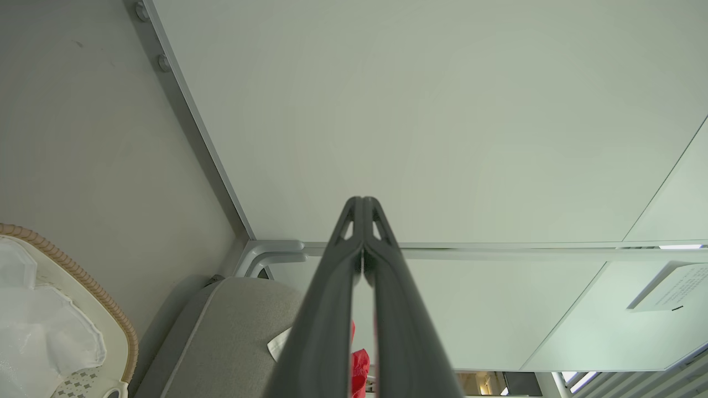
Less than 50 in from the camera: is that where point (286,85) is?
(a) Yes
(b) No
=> a
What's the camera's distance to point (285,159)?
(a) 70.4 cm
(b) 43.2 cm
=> a
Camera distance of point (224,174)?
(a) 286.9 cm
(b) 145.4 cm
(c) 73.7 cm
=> c
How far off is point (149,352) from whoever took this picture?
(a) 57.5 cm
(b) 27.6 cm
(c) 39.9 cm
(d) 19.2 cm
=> a
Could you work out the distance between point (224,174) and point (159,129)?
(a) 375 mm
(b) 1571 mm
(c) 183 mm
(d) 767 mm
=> c
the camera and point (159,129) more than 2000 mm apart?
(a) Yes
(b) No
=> b
